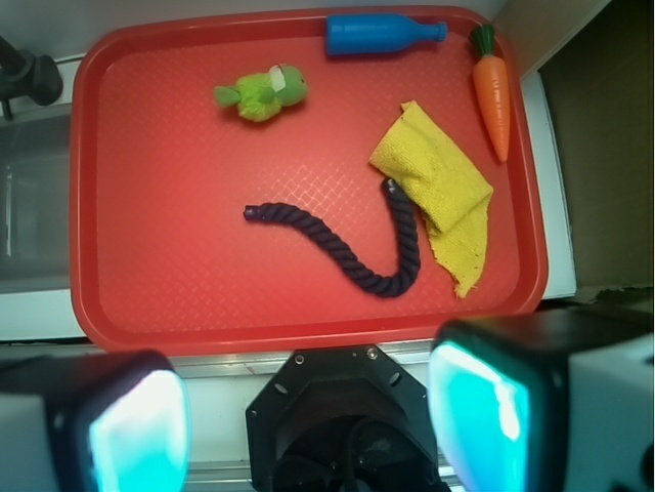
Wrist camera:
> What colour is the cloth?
The cloth is yellow.
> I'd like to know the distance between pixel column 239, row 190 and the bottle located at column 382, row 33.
18.2 cm
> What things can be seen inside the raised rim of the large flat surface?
There is a toy bird, a bottle, a toy carrot, a cloth and a piece of rope.
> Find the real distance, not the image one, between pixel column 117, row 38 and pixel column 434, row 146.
29.8 cm
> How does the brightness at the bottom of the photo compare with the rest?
The glowing parts at the bottom are overexposed and blurry, while the rest is evenly lit and fairly clear.
